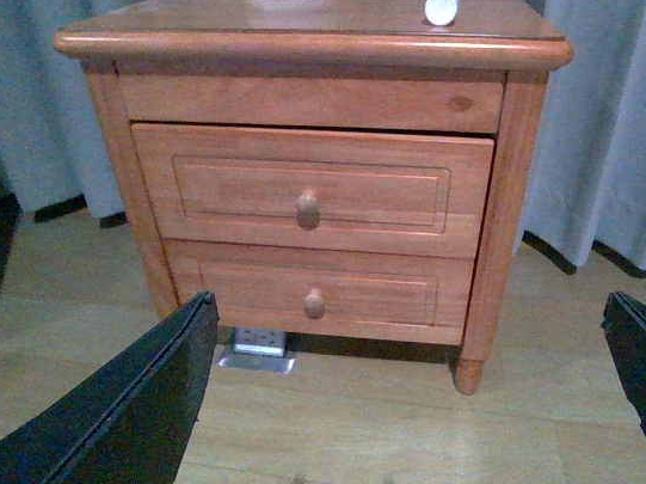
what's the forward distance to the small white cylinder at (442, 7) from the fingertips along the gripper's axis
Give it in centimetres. 38.9 centimetres
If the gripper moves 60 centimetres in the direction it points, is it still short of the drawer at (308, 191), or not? no
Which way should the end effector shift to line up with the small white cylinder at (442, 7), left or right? right
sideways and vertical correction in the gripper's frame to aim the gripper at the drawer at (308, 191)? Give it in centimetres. left 7.4 centimetres and down 17.5 centimetres
